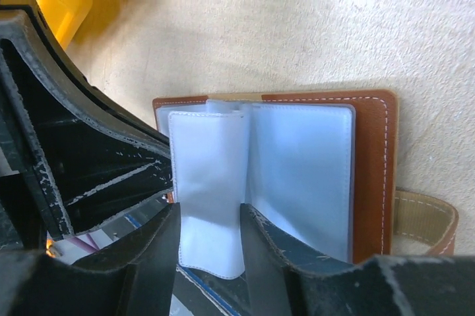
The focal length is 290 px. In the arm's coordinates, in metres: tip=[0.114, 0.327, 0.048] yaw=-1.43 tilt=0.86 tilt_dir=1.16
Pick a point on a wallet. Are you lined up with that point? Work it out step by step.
Wallet: at (388, 212)
Spot straight below the gripper: (208, 212)
Offset right in the picture ≈ 0.072 m
Offset up in the picture ≈ 0.018 m
Picture right, in the arm's axes = (cos(yaw), sin(yaw)) = (cos(-1.43), sin(-1.43)) = (0.140, -0.990)
Picture up, in the arm's axes = (-sin(yaw), cos(yaw)) = (0.990, 0.140)
Move = offset right * picture right + offset up * picture up = 0.072 * (0.140, -0.990) + 0.018 * (0.990, 0.140) = (0.028, -0.069) m
Goal = tip + move = (0.114, 0.327) + (0.028, -0.069) = (0.142, 0.258) m
Length of the move = sqrt(0.028^2 + (-0.069)^2) = 0.074 m
Lined up (within 0.02 m)? 0.074 >= 0.02, so no
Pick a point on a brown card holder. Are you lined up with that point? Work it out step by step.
Brown card holder: at (413, 215)
Spot straight below the gripper: (208, 212)
Offset right in the picture ≈ 0.080 m
Offset up in the picture ≈ 0.017 m
Picture right, in the arm's axes = (cos(yaw), sin(yaw)) = (cos(-1.43), sin(-1.43)) = (0.140, -0.990)
Picture up, in the arm's axes = (-sin(yaw), cos(yaw)) = (0.990, 0.140)
Move = offset right * picture right + offset up * picture up = 0.080 * (0.140, -0.990) + 0.017 * (0.990, 0.140) = (0.028, -0.077) m
Goal = tip + move = (0.114, 0.327) + (0.028, -0.077) = (0.142, 0.250) m
Length of the move = sqrt(0.028^2 + (-0.077)^2) = 0.082 m
Lined up (within 0.02 m)? 0.082 >= 0.02, so no
